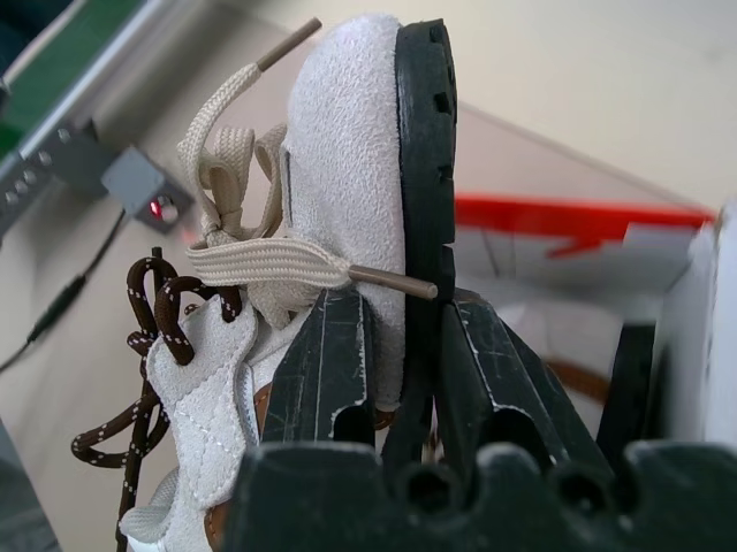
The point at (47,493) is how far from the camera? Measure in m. That's 0.301 m.
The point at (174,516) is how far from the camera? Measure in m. That's 0.122 m.
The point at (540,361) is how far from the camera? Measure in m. That's 0.072 m.
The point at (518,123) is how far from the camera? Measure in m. That's 0.278 m.
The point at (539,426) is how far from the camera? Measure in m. That's 0.062 m.
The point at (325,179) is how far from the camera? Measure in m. That's 0.089 m.
